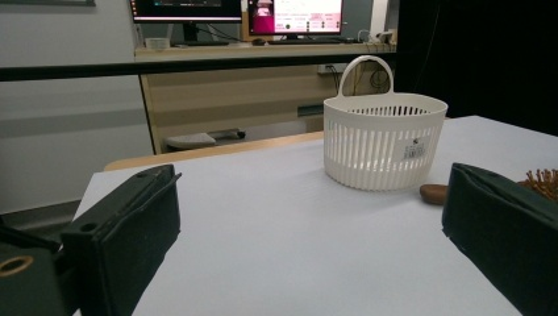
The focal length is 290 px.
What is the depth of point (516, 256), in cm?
6.5
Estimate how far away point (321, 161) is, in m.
0.454
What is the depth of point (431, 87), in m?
1.341
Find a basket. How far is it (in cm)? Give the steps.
Location: (382, 128)
Endpoints: (324, 111), (436, 142)
Apparent span = √((436 - 324)² + (142 - 111)²) = 116 px
Real span ≈ 14.0 cm
Distance = focal length · real span / apparent span = 290 · 14.0 / 116 = 35.0 cm
